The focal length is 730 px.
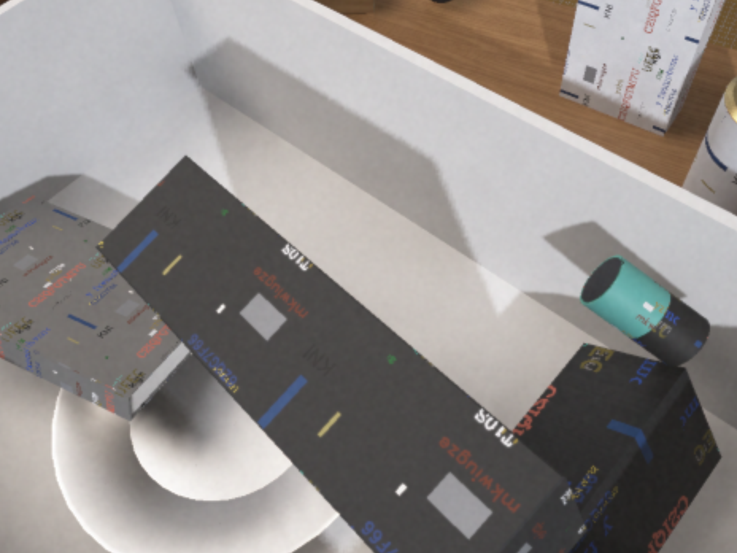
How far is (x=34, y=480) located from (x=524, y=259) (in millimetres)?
377

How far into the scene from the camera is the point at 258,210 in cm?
61.6

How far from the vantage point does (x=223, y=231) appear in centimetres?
30.3

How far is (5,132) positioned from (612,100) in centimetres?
50.6

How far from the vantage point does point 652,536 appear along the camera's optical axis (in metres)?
0.406

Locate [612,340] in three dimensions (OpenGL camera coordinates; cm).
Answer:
(17.1, -4.5, -51.6)

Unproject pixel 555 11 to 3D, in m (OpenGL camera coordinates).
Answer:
(0.186, 0.264, -0.732)

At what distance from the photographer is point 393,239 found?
59.0cm

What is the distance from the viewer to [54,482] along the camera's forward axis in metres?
0.496

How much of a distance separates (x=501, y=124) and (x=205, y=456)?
0.293 m

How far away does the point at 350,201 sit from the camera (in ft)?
2.016

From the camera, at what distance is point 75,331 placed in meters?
0.473

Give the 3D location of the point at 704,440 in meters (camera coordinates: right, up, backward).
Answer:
(0.193, -0.095, -0.425)

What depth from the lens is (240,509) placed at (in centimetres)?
47.1

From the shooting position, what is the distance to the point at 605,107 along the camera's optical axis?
2.118 ft
